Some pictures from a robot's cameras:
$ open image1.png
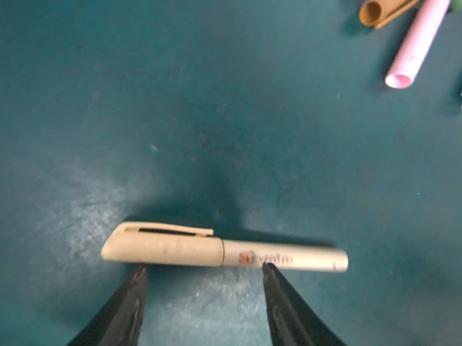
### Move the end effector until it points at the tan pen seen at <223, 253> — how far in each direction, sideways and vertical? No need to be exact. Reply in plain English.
In the plane perpendicular to the gripper's axis, the tool must move to align with the tan pen seen at <223, 253> by 1 centimeter to the right and 1 centimeter up.

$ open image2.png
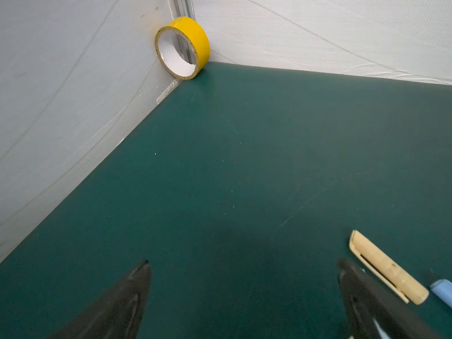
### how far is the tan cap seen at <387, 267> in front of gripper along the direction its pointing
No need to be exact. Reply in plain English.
Measured along the approach axis, the fingertips are short of the tan cap seen at <387, 267> by 4 centimeters.

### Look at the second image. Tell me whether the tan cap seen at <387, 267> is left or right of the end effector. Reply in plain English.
The tan cap seen at <387, 267> is positioned to the gripper's right.

